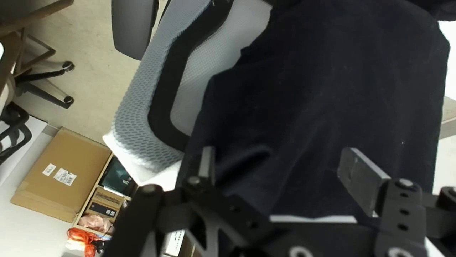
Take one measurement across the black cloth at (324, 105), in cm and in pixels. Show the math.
Physical size ≈ 17.5 cm
Opposite edges: (205, 92), (440, 119)
Size in the image = √((440 − 205)² + (119 − 92)²) = 237 px
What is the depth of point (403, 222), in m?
0.087
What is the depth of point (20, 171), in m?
2.539
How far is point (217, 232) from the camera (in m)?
0.098
